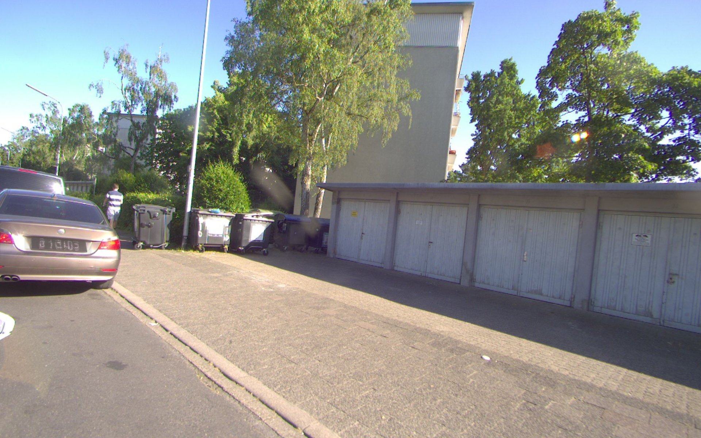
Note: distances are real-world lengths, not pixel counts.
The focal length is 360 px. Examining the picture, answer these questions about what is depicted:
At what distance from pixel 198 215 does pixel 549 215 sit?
32.3ft

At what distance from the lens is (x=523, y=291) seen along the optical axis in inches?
369

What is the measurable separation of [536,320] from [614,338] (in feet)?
4.06

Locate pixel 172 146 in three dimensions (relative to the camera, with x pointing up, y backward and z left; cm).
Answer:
(1118, -5091, 2537)

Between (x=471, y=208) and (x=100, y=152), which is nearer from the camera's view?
(x=471, y=208)

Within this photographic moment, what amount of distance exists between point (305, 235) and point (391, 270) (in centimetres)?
422

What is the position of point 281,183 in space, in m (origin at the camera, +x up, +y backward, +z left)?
(5.82, -47.54, 9.27)

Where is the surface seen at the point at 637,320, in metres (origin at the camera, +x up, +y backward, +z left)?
(-1.89, -7.72, -6.12)

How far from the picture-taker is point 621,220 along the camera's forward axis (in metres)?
8.04

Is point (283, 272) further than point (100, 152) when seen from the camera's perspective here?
No

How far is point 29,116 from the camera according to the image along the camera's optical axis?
5174cm

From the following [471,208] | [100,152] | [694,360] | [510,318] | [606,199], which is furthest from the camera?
[100,152]

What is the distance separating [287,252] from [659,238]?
36.9ft

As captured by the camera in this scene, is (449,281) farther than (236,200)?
No

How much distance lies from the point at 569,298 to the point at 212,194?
1090 cm

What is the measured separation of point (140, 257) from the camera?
961cm

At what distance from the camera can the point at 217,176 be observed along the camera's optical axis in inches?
493

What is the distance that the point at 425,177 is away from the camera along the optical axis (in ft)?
82.1

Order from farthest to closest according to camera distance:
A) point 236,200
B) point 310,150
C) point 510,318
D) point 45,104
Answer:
1. point 45,104
2. point 310,150
3. point 236,200
4. point 510,318

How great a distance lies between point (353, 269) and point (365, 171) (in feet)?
50.3

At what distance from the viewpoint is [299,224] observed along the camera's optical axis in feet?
47.0

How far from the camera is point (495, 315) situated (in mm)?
7094

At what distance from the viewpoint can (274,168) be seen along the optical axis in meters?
45.9
